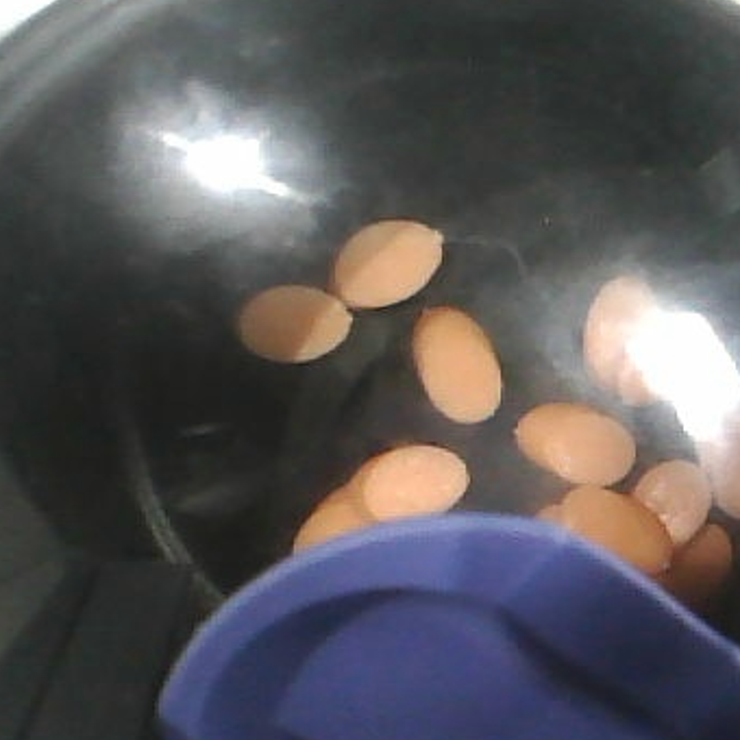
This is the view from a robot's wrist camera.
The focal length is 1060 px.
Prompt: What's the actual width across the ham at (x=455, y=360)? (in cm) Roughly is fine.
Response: roughly 2 centimeters

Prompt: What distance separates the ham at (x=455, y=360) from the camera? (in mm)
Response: roughly 233 millimeters

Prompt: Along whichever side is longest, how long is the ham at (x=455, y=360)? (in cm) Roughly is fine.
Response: roughly 3 centimeters

